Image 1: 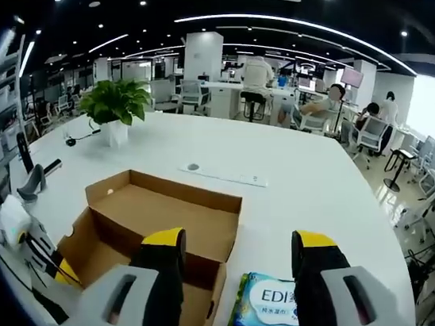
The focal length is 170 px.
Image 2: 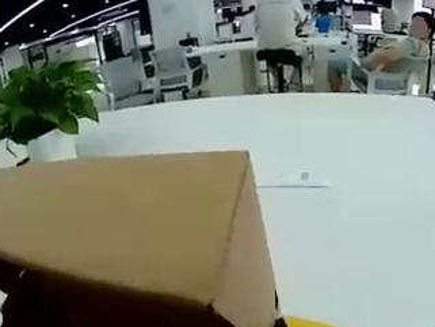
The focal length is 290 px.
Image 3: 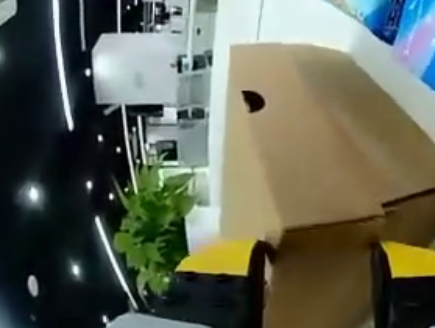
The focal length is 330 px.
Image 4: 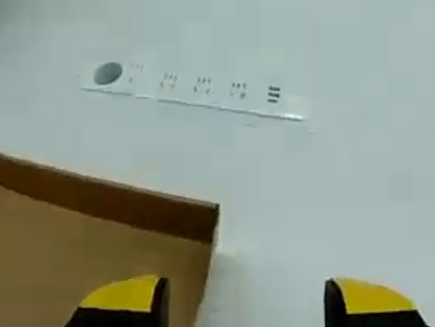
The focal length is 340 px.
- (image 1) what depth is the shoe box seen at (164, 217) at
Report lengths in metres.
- That's 0.29 m.
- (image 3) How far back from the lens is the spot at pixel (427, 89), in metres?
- The camera is 0.15 m from the spot at pixel (427, 89).
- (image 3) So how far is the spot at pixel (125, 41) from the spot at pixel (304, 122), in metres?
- About 5.29 m, straight-line.
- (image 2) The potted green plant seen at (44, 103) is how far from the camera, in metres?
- 0.61 m or so.
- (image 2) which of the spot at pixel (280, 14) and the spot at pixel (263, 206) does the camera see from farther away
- Farther: the spot at pixel (280, 14)
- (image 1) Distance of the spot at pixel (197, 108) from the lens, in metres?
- Depth: 3.25 m.
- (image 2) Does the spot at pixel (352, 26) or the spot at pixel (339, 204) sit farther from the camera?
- The spot at pixel (352, 26) lies farther out.
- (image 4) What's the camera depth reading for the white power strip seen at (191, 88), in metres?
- Close to 0.39 m.
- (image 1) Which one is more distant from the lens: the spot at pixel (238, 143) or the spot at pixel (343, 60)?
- The spot at pixel (343, 60), by depth.
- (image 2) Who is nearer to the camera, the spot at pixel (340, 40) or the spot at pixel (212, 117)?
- The spot at pixel (212, 117) sits closer.
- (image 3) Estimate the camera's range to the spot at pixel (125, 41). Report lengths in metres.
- Looks like 4.86 m.
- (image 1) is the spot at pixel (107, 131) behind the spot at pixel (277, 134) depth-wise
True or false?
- false
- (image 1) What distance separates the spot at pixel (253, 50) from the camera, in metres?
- 4.55 m from the camera.
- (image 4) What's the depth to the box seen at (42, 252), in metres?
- About 0.24 m from the camera.
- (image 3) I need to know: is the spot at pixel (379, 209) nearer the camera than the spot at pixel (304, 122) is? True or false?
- true
